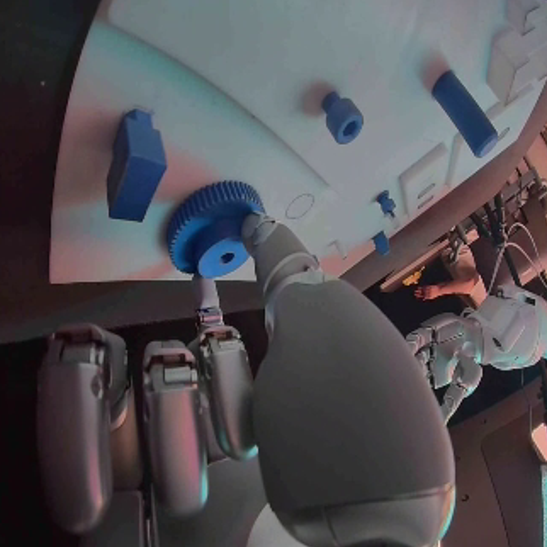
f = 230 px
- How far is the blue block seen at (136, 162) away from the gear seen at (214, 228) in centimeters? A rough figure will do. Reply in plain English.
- As the crow flies, the blue block seen at (136, 162) to the gear seen at (214, 228) is 6 centimetres.
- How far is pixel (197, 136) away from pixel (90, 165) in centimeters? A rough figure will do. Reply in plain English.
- As the crow flies, pixel (197, 136) to pixel (90, 165) is 4 centimetres.
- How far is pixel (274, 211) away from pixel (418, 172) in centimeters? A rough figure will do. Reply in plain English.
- As the crow flies, pixel (274, 211) to pixel (418, 172) is 14 centimetres.
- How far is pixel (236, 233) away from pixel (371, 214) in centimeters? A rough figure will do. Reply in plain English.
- As the crow flies, pixel (236, 233) to pixel (371, 214) is 17 centimetres.
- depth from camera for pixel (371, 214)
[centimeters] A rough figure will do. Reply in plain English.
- The estimated depth of pixel (371, 214) from the camera is 23 centimetres.
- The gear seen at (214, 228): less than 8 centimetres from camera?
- no
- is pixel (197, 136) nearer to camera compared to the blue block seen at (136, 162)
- no
